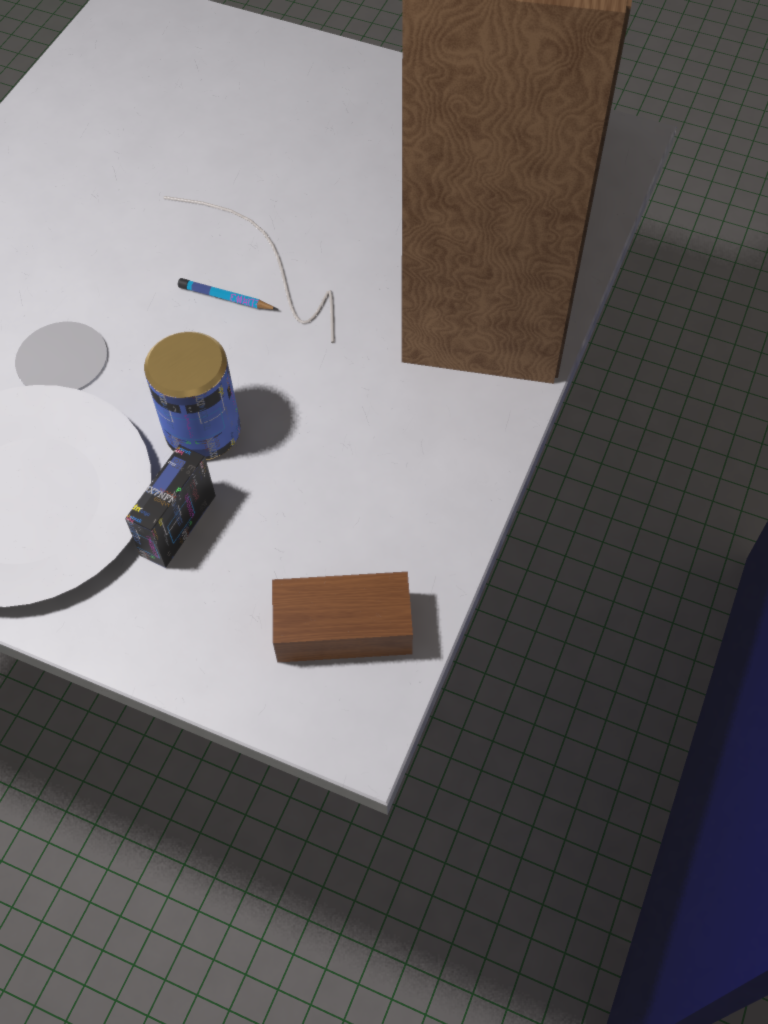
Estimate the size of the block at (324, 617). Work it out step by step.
True size ≈ 11.6 cm
Opposite edges: (272, 621), (410, 612)
Size in the image = √((410 - 272)² + (621 - 612)²) = 138 px
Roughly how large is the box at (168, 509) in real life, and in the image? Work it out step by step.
True size ≈ 10.5 cm
Opposite edges: (139, 552), (205, 457)
Size in the image = √((205 - 139)² + (552 - 457)²) = 116 px
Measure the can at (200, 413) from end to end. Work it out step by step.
True size ≈ 12.4 cm
Opposite edges: (175, 333), (214, 457)
Size in the image = √((214 - 175)² + (457 - 333)²) = 130 px
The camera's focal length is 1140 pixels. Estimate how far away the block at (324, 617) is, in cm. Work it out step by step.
Depth = focal length · true size / size in the image = 1140 · 11.6 / 138 = 95.8 cm
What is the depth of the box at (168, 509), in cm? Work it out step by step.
Depth = focal length · true size / size in the image = 1140 · 10.5 / 116 = 103.2 cm
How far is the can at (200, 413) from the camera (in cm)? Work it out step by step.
Depth = focal length · true size / size in the image = 1140 · 12.4 / 130 = 108.7 cm
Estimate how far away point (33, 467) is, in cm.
108.9
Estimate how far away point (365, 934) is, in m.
1.691
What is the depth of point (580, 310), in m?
1.183
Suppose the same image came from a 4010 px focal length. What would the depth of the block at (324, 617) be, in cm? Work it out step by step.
Depth = focal length · true size / size in the image = 4010 · 11.6 / 138 = 337.1 cm
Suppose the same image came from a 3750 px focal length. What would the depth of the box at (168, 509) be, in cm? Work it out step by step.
Depth = focal length · true size / size in the image = 3750 · 10.5 / 116 = 339.4 cm
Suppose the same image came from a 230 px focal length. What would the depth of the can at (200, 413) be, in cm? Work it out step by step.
Depth = focal length · true size / size in the image = 230 · 12.4 / 130 = 21.9 cm
